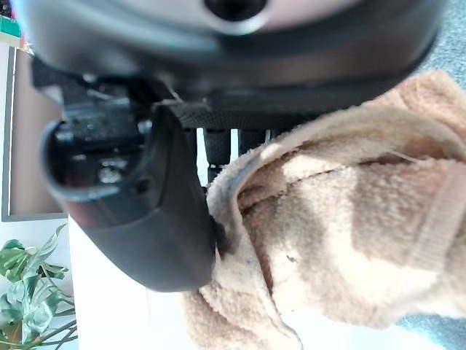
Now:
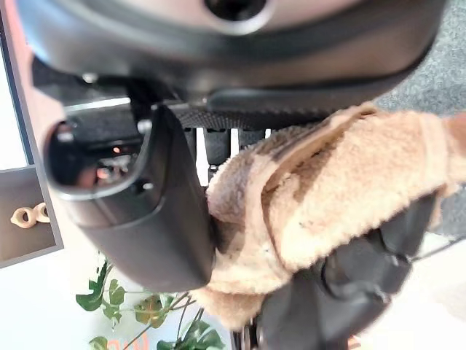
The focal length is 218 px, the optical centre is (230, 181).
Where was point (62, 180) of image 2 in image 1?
on the gripper
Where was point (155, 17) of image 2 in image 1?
moved
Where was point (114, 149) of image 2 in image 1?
moved
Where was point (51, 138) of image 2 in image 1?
on the gripper
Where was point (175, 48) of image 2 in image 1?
moved
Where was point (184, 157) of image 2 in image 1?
on the gripper
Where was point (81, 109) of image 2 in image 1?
moved
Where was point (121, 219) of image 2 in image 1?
on the gripper
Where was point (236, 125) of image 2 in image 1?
on the gripper
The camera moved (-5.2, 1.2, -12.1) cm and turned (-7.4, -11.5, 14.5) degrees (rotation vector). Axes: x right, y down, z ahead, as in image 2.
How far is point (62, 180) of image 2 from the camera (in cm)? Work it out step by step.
In image 1: it moves with the camera, so can't triangulate
Depth by eye: about 5.2 cm
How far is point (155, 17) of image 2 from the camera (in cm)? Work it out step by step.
In image 1: it moved, so can't triangulate
Depth by eye: about 3.8 cm
